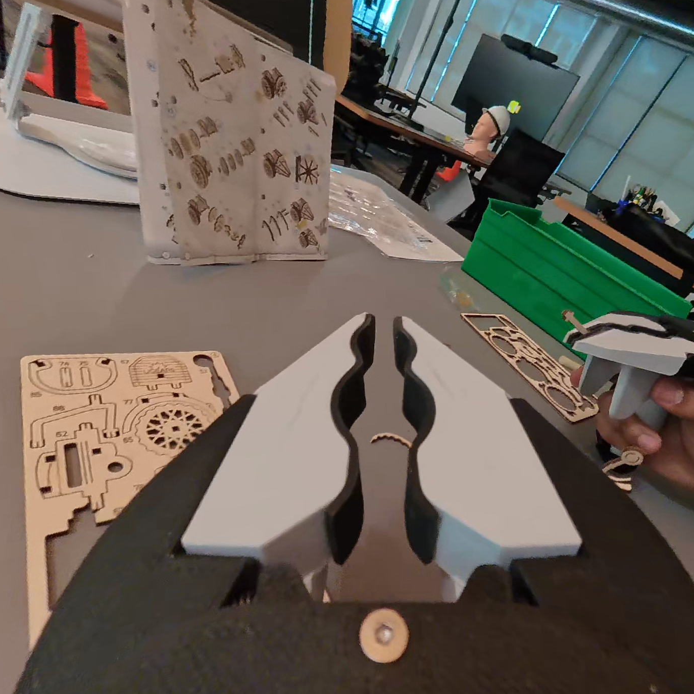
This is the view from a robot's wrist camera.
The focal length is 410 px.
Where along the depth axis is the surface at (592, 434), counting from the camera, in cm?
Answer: 35.2
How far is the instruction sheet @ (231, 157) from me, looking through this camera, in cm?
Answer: 32.4
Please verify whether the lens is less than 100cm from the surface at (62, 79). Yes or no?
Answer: no
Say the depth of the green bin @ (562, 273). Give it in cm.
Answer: 48.2
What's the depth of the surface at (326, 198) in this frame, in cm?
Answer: 41.1
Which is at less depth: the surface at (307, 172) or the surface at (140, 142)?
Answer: surface at (140, 142)
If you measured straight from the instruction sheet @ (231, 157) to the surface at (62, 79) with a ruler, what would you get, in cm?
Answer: 180.8
